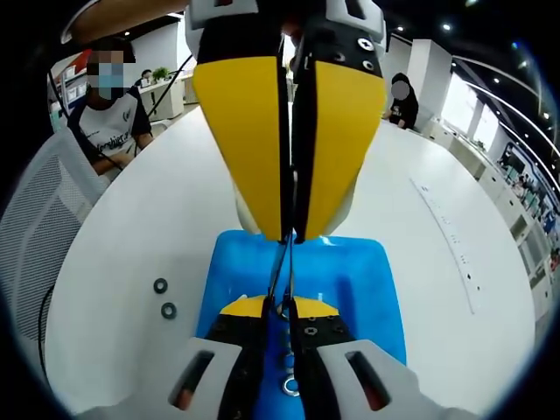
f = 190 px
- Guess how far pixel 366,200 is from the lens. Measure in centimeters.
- 24.3 centimeters
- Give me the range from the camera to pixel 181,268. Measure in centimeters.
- 14.9 centimeters
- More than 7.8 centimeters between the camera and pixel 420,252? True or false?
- True
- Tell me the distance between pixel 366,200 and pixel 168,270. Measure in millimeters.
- 256 millimeters
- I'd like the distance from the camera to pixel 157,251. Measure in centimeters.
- 15.6 centimeters
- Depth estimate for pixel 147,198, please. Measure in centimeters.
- 20.5 centimeters
